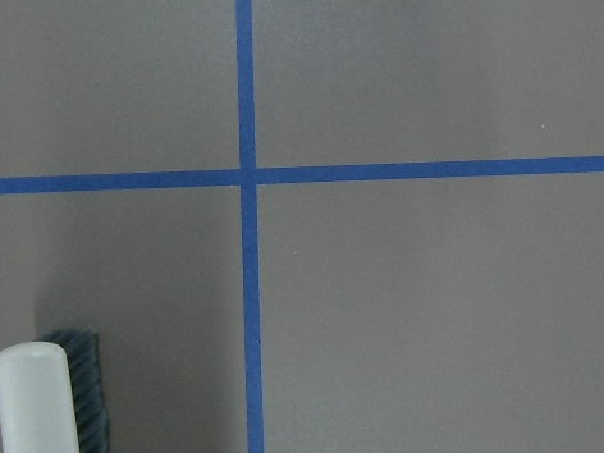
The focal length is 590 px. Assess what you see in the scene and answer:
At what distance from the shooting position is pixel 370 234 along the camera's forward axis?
0.364m

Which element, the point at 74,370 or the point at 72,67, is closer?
the point at 74,370

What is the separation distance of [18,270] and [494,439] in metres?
0.309

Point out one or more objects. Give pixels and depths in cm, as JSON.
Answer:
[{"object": "brush", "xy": [44, 449], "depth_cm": 30.9}]

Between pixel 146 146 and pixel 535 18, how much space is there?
25.5 cm

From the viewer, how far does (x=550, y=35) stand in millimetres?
366

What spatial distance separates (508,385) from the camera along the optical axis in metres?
0.356

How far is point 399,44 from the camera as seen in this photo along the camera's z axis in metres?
0.369

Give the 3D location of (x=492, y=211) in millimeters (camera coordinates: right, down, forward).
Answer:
(118, -9, 362)

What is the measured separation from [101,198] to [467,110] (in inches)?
9.13

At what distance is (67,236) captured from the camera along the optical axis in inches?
14.57

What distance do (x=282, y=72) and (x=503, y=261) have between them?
181mm

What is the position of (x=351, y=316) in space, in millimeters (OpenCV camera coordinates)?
(30, 56, 362)

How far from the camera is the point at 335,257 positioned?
0.364 metres

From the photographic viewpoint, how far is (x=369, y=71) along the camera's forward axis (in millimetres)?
369

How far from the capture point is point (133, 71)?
0.374 metres
